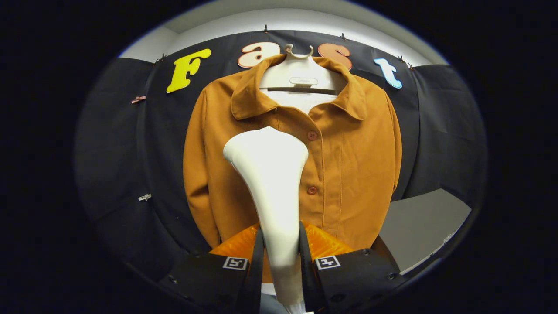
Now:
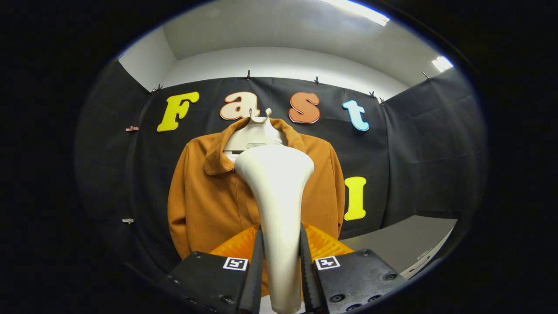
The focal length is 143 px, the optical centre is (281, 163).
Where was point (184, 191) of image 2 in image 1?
[203, 148]
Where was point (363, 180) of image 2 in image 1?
hidden
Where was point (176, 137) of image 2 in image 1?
[188, 95]
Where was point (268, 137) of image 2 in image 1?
[315, 73]
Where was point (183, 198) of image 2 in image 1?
[203, 158]
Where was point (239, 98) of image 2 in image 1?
[259, 48]
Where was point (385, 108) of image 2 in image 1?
[414, 73]
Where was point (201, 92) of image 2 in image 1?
[212, 48]
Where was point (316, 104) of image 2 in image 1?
[347, 56]
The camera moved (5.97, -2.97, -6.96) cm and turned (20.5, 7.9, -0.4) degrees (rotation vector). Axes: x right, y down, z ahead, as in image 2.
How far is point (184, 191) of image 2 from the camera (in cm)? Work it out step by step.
Same point in image 1: (203, 148)
Lens distortion: too large to triangulate
Depth by eye ≈ 24.9 cm
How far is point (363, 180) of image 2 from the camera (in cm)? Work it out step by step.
Same point in image 1: hidden, so can't triangulate
Depth by eye ≈ 81.3 cm
